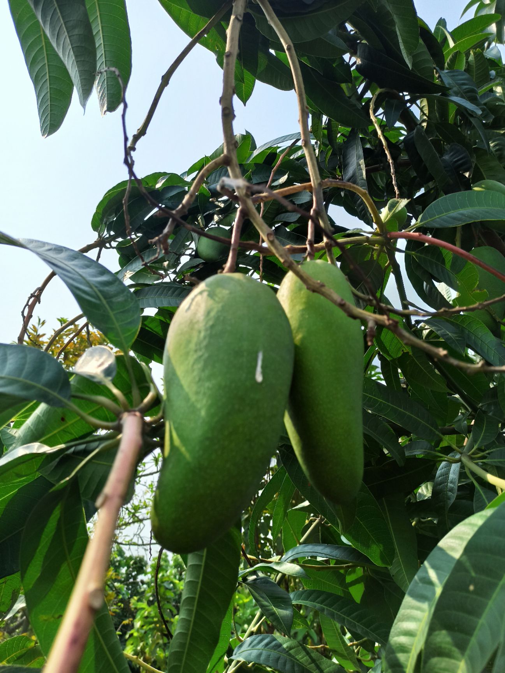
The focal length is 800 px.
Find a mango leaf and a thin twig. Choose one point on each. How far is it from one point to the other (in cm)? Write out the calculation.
Mango leaf: at (345, 613), depth ≈ 70.9 cm
Thin twig: at (383, 143), depth ≈ 73.4 cm
Gap across the image ≈ 42.2 cm
Depth gap = 73.4 - 70.9 = 2.5 cm
Total distance = sqrt(gap across the image^2 + depth gap^2) = sqrt(42.2^2 + 2.5^2) = 42.3 cm
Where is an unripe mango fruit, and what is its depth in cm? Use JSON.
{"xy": [220, 406], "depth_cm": 44.9}
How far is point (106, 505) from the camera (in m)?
0.397
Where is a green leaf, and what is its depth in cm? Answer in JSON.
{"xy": [59, 576], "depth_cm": 53.3}
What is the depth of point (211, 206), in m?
0.829
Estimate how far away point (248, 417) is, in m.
0.451
